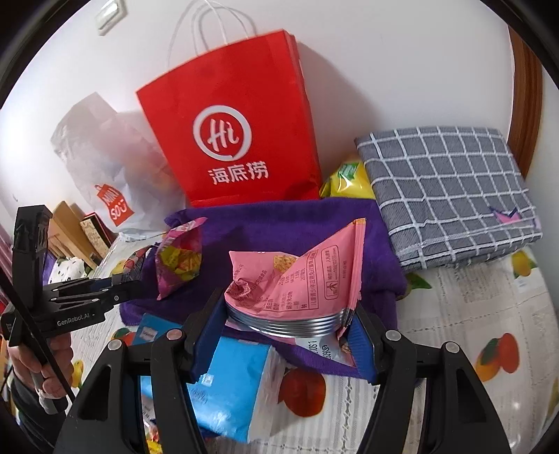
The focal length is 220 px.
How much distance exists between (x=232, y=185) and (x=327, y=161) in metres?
0.18

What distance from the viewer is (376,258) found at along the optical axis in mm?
221

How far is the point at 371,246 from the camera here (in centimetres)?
23.9

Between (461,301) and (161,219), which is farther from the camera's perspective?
(161,219)

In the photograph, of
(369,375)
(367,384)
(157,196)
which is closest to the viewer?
(369,375)

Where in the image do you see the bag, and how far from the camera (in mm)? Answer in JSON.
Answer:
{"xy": [237, 132], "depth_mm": 253}

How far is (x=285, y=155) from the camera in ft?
0.89

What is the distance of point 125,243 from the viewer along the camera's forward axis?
417mm

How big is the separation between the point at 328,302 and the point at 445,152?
0.35 meters

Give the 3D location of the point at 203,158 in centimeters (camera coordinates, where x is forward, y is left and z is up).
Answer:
(29.0, 11.9, 11.7)

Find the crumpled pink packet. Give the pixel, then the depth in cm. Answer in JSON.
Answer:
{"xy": [300, 275], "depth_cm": 10.1}

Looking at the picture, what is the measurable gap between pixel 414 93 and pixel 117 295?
0.50m

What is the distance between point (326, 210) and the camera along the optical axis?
0.991ft

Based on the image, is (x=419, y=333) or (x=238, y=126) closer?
(x=419, y=333)

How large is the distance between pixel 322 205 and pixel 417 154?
0.590 ft

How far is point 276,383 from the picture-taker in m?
0.16

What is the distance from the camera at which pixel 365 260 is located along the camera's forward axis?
0.24 m

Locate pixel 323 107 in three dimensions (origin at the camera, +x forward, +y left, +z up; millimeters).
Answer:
(309, -66, 217)

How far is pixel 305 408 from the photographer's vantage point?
0.510 ft
